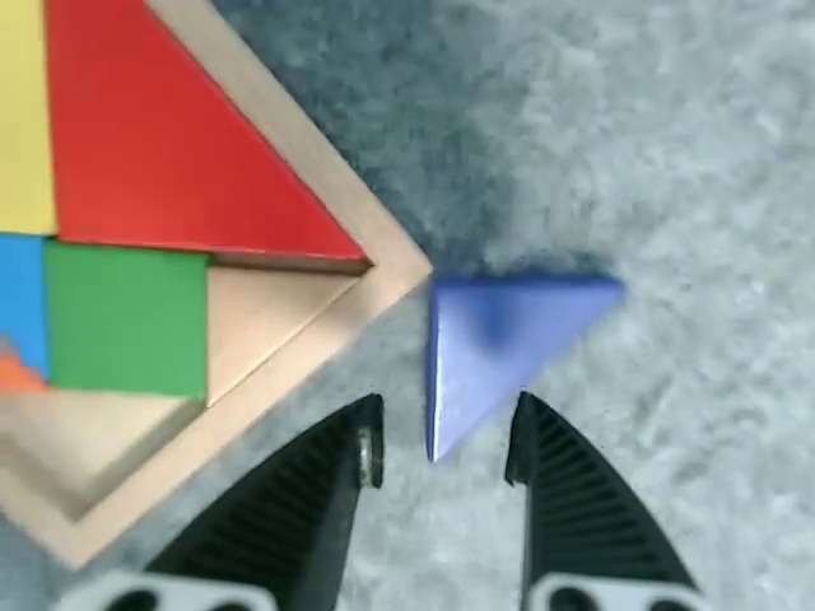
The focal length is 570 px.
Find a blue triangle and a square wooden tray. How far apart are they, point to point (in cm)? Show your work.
Blue triangle: at (490, 337), depth ≈ 14.3 cm
Square wooden tray: at (396, 260), depth ≈ 13.3 cm
Gap across the image ≈ 3.0 cm
Depth gap = 14.3 - 13.3 = 1.0 cm
Straight-line distance = √(gap across the image² + depth gap²) = √(3.0² + 1.0²) = 3.2 cm
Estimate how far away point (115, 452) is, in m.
0.148
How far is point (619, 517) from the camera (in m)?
0.090
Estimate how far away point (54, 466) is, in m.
0.147
